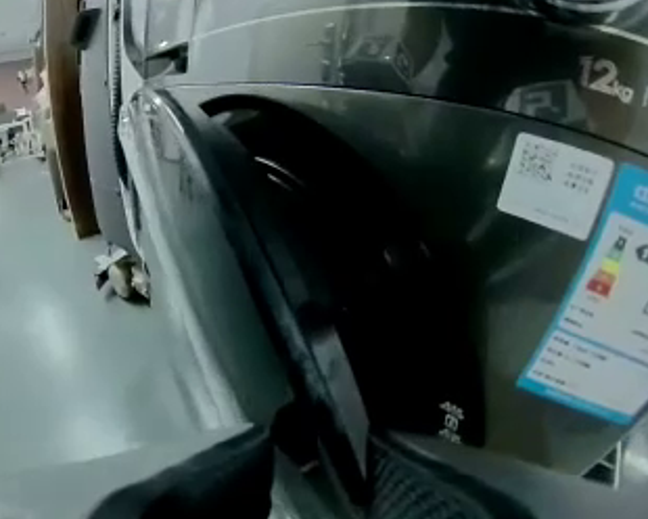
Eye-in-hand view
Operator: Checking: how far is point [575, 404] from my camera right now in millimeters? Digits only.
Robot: 122
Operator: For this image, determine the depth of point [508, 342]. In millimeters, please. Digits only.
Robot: 136
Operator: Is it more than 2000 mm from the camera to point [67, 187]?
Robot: No
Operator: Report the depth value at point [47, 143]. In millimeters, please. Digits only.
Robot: 1449
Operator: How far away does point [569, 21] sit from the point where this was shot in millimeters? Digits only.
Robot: 83
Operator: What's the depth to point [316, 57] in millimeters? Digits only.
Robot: 159
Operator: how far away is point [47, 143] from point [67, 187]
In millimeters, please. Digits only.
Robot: 478
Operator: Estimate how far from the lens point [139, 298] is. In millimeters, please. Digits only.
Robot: 1085
